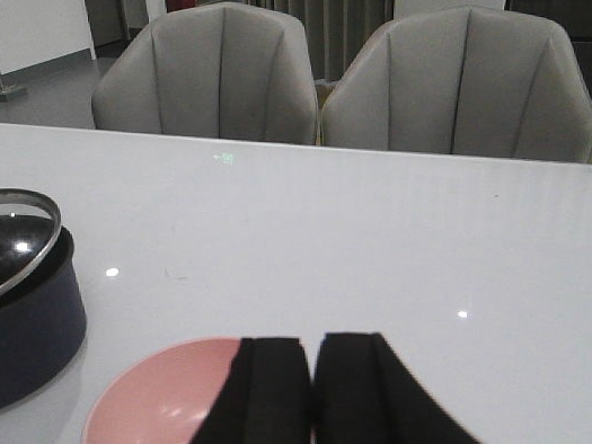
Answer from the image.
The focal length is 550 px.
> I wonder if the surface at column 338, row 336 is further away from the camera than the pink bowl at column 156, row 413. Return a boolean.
false
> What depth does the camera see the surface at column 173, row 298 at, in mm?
535 mm
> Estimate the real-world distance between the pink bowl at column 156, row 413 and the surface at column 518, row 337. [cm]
30.1 cm
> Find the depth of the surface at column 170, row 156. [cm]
88.1 cm
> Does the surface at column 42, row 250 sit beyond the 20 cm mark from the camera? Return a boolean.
true
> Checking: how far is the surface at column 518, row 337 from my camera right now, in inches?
18.5 in
